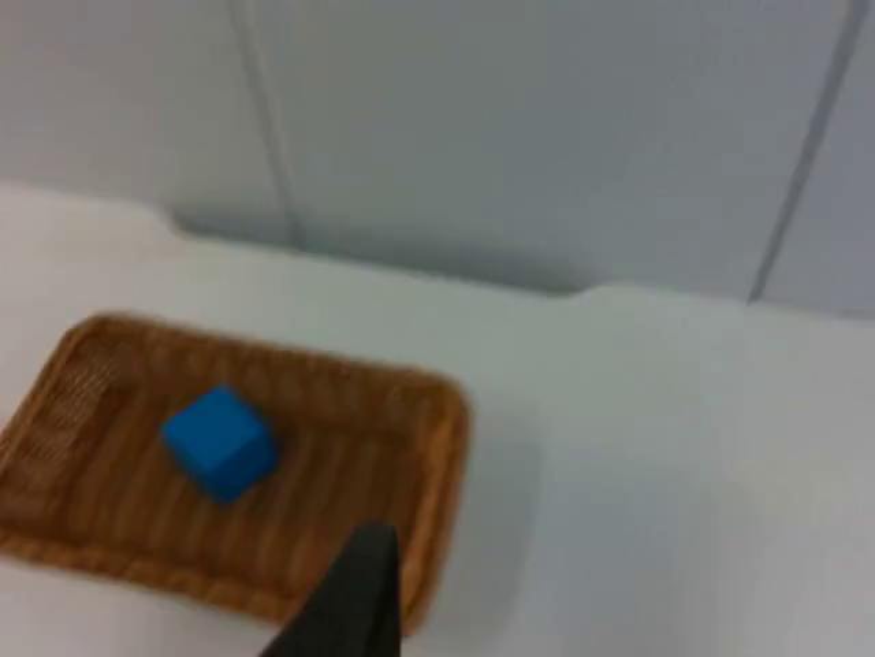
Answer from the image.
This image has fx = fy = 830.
Q: Determine whether the blue cube at (219, 441) is narrower than 4.7 cm. True or false?
A: False.
Q: Distance of the blue cube at (219, 441) from the lens in cm? Leave out the unit.
A: 54.1
Q: Please estimate how far the basket at (445, 452) lies from the blue cube at (219, 441). Use cm. Leave out the unit.
A: 14.6
Q: Please report the distance between the lens and the basket at (445, 452). Use cm. Leave out the unit.
A: 53.8
